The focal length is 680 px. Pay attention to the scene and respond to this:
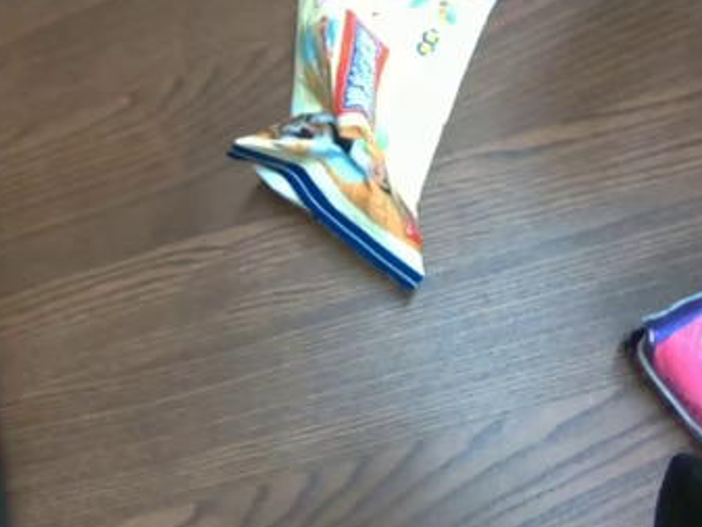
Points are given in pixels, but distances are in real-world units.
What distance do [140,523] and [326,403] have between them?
13.1cm

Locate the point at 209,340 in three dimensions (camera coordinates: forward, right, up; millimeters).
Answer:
(421, -90, -48)

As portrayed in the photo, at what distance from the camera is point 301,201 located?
39.0 centimetres

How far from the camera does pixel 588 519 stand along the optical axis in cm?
37.8

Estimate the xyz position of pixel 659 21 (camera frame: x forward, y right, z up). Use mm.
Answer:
(453, 199, 157)

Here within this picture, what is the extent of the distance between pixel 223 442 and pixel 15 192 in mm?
234

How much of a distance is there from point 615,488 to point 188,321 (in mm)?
264

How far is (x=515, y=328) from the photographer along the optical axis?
40.8 cm

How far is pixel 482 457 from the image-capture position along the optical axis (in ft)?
1.280

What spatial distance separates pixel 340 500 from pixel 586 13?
350mm

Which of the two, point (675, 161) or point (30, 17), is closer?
point (675, 161)

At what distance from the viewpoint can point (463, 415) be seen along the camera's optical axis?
15.63 inches

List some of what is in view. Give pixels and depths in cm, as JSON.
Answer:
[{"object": "bag", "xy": [367, 105], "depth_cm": 39.7}]

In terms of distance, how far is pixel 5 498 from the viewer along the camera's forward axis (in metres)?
0.402

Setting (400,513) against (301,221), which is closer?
(400,513)

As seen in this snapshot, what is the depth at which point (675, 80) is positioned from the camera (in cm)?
44.1

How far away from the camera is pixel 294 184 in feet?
1.263

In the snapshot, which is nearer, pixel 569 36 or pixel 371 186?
pixel 371 186
